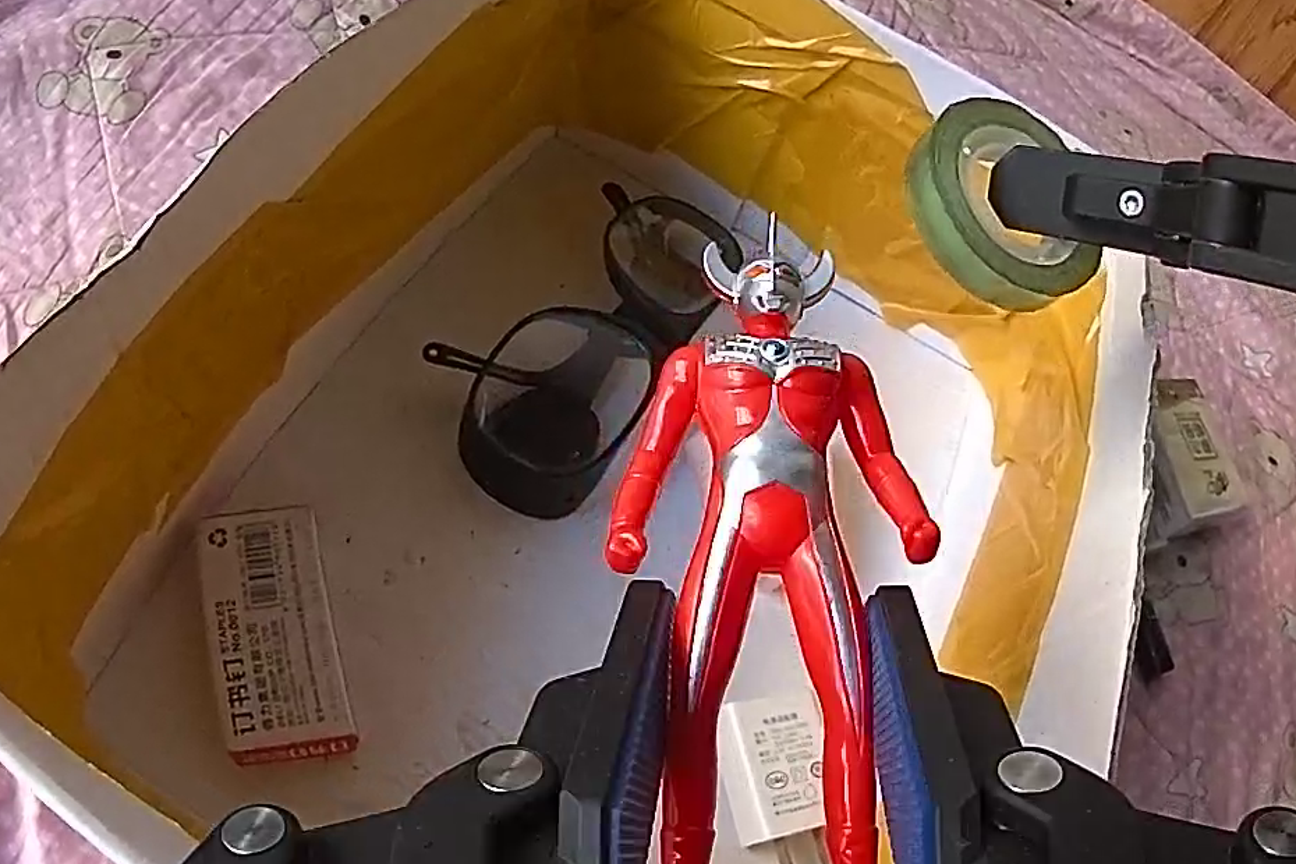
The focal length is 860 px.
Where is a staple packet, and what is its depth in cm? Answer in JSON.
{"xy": [275, 638], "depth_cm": 19.5}
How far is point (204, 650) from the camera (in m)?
0.19
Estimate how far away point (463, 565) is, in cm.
24.3
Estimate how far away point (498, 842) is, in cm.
6.9
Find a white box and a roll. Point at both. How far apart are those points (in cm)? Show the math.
White box: at (1129, 527), depth ≈ 18.6 cm
Roll: at (977, 257), depth ≈ 17.1 cm
Difference in the image plane ≈ 7.3 cm
Depth difference = 18.6 − 17.1 = 1.5 cm
Distance = √(difference in the image plane² + depth difference²) = √(7.3² + 1.5²) = 7.5 cm
